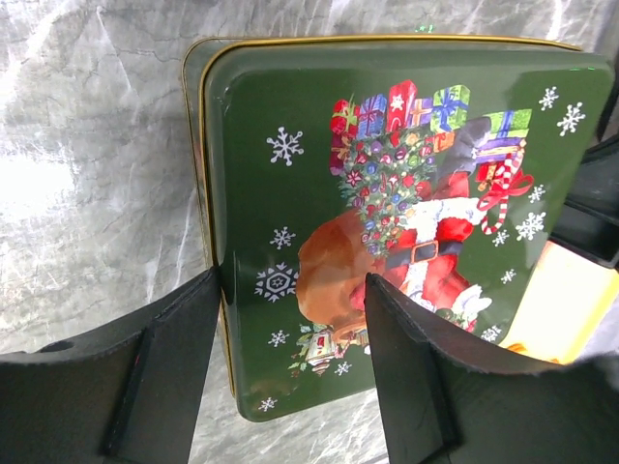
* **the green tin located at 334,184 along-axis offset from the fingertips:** 1.5 cm
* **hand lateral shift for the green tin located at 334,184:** right 1.5 cm
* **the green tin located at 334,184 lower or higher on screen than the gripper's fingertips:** higher
